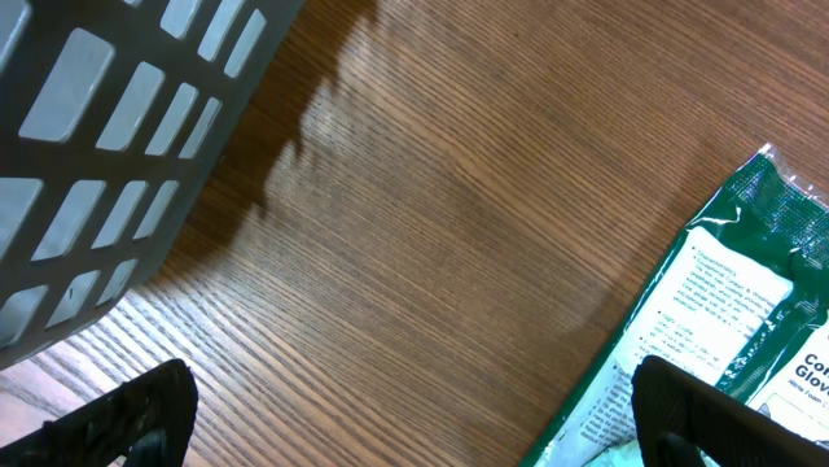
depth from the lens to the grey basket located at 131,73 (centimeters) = 12.4
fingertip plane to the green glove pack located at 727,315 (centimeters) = 8.8
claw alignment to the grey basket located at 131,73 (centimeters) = left by 8.4; up by 6.1
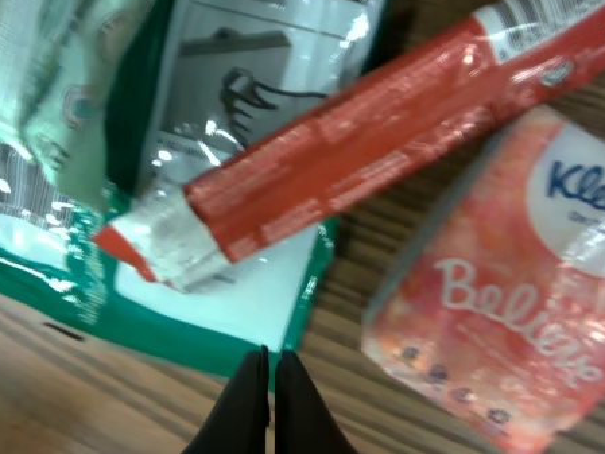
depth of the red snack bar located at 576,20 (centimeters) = 9.7
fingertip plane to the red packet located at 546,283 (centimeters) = 1.0
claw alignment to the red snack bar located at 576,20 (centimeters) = right by 6.8; up by 7.0
